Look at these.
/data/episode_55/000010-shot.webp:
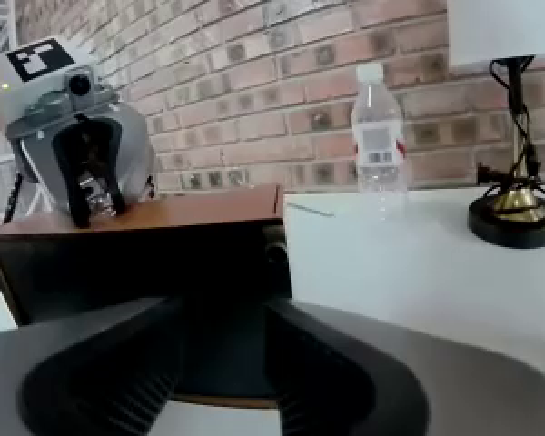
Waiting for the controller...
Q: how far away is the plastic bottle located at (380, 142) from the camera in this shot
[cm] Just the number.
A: 31.6
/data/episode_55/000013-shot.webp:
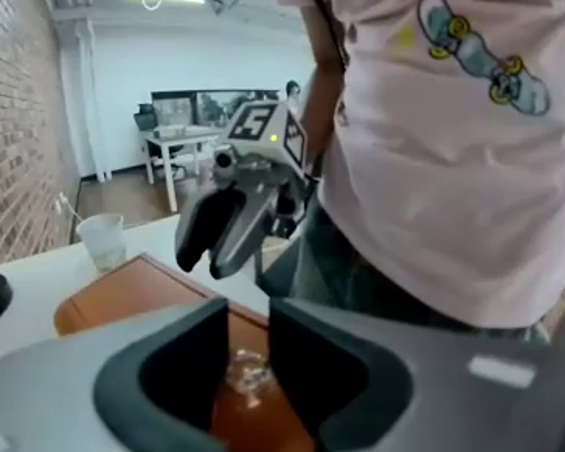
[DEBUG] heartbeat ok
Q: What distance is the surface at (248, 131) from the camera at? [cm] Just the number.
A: 24.0
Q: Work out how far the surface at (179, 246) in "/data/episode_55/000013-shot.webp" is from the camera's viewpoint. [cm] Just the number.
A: 22.0
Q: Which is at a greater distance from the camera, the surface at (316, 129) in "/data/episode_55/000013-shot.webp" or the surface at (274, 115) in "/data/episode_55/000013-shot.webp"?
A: surface at (316, 129) in "/data/episode_55/000013-shot.webp"
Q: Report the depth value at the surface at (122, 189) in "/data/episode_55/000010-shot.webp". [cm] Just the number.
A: 16.1
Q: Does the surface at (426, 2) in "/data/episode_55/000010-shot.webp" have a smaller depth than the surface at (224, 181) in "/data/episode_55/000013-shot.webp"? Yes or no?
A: no
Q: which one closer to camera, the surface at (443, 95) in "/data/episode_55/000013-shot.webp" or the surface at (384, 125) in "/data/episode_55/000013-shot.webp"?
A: surface at (443, 95) in "/data/episode_55/000013-shot.webp"
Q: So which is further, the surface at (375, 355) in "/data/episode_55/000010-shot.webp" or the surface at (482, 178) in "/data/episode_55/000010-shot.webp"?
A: surface at (482, 178) in "/data/episode_55/000010-shot.webp"
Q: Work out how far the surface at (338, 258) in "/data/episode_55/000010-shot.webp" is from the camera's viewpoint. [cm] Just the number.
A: 34.1
